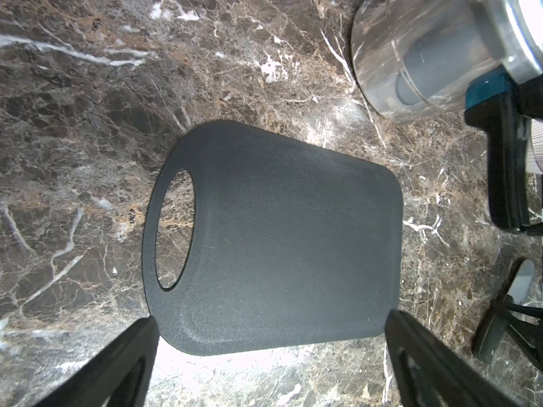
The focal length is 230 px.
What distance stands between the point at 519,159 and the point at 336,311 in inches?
8.72

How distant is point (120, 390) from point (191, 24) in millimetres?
262

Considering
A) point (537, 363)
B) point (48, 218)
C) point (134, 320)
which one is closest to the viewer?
point (48, 218)

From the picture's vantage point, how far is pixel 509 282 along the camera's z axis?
45.0 cm

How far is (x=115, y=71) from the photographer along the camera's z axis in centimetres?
18.7

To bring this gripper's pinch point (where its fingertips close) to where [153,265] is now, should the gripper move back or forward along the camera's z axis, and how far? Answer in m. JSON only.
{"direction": "forward", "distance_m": 0.097}

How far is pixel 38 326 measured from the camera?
6.41 inches

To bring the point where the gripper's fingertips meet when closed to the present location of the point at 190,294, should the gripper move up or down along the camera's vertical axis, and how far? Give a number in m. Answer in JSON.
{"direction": "down", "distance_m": 0.028}

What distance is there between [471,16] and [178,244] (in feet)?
1.006

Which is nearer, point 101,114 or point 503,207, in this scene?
point 101,114

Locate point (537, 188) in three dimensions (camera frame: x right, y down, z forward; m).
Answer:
(0.593, -0.032, 0.520)

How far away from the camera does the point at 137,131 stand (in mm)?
193

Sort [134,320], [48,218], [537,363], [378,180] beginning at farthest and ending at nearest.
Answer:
[537,363] > [378,180] > [134,320] > [48,218]

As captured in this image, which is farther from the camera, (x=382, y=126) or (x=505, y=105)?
(x=382, y=126)

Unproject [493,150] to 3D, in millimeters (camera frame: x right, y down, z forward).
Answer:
(204, -46, 213)

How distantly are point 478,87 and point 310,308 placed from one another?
26.6cm

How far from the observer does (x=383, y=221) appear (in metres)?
0.314

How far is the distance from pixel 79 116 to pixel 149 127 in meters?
0.050

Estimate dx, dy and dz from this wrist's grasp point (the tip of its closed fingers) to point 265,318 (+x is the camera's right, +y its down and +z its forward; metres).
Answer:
(-0.004, 0.062, 0.140)

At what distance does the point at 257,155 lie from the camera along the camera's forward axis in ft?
0.784

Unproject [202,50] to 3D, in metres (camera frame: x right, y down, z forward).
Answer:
(-0.067, -0.140, 0.219)

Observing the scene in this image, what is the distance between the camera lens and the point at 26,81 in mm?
163

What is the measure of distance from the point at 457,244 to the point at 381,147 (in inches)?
8.56

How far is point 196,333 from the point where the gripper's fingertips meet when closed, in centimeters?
14.3

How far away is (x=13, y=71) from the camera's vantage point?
0.526ft

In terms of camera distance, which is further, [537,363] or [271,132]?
[537,363]

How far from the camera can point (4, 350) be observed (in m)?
0.155
